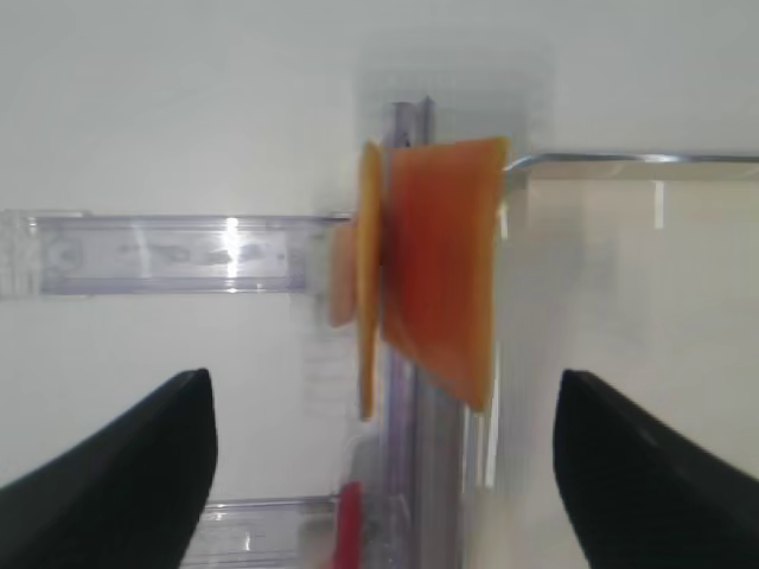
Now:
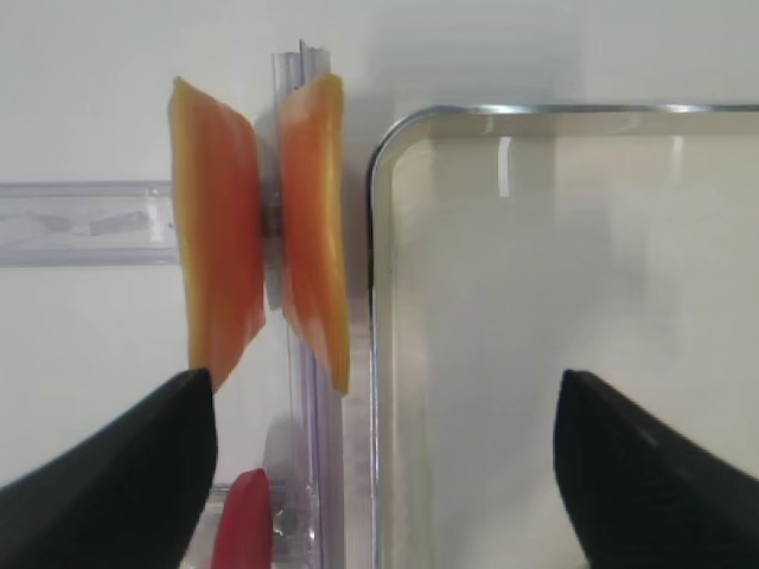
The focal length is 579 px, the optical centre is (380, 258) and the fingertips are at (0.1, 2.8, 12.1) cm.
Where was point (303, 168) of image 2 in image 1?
[451, 215]
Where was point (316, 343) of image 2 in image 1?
[441, 365]
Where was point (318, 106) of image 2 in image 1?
[479, 162]
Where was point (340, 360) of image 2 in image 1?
[484, 381]
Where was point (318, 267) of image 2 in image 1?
[468, 300]
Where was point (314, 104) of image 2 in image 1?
[474, 161]
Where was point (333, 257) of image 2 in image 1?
[487, 293]
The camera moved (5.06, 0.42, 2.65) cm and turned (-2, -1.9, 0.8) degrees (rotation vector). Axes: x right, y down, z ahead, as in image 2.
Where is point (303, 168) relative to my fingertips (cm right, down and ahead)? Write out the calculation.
Match in image 1: (451, 215)
Lens distortion: small
Corrected for the turn = (451, 215) rotated by (2, 1.9, -0.8) degrees = (470, 193)
Shift in x = 470 − 303 = 167 px
Pixels from centre = 470 − 380 = 90 px
Depth = (focal length × move right − pixels from centre × move ahead) / shift = (579 × 5.06 − 90 × 2.65) / 167 = (2929.74 − 238.5) / 167 = 2691.24 / 167 = 16.1 cm
Right of the camera = (x − centre x) × depth / focal length = (303 − 380) × 16.1 / 579 = -2.1 cm
Down from the camera = (y − centre y) × depth / focal length = (168 − 258) × 16.1 / 579 = -2.5 cm
Offset = (right, down, depth) − fingertips = (-2.1, -2.5, 16.1) − (0.1, 2.8, 12.1) = (-2.2, -5.3, 4.0) cm
If I closed now, would that point be between the fingertips? no
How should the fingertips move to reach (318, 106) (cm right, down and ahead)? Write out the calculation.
Match in image 1: (479, 162)
Lens distortion: small
Corrected for the turn = (479, 162) rotated by (2, 1.9, -0.8) degrees = (498, 139)
Shift in x = 498 − 318 = 180 px
Pixels from centre = 498 − 380 = 118 px
Depth = (focal length × move right − pixels from centre × move ahead) / shift = (579 × 5.06 − 118 × 2.65) / 180 = (2929.74 − 312.7) / 180 = 2617.04 / 180 = 14.5 cm
Right of the camera = (x − centre x) × depth / focal length = (318 − 380) × 14.5 / 579 = -1.6 cm
Down from the camera = (y − centre y) × depth / focal length = (106 − 258) × 14.5 / 579 = -3.8 cm
Offset = (right, down, depth) − fingertips = (-1.6, -3.8, 14.5) − (0.1, 2.8, 12.1) = (-1.7, -6.6, 2.4) cm
If I closed now, would that point be between the fingertips? no
